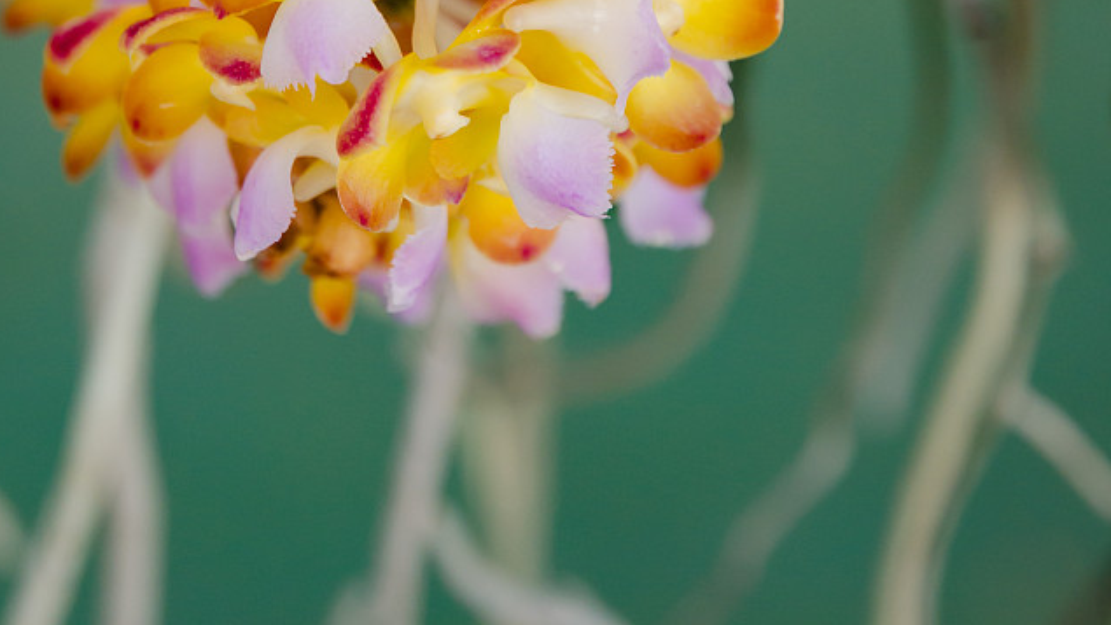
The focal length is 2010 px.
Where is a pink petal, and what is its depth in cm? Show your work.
Position in the image: (604, 27)
Opposite edges: (518, 6), (669, 51)
Size in the image = sqrt((669 - 518)^2 + (51 - 6)^2) = 158 px
Real size ≈ 1.5 cm
Distance = focal length * real size / size in the image = 2010 * 1.5 / 158 = 19.1 cm
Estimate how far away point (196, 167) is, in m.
0.209
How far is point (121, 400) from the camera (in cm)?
29.7
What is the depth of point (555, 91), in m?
0.190
